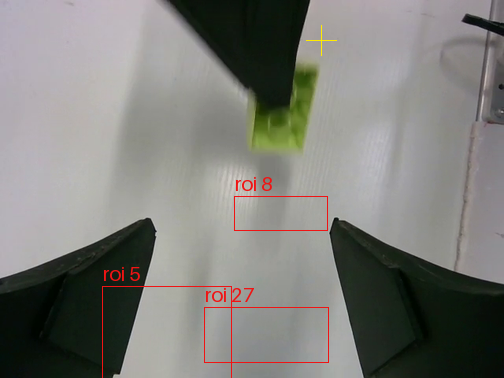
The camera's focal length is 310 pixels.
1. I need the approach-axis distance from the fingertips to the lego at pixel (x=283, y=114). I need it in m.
0.058
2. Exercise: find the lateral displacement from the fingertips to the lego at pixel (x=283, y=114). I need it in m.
right 0.023
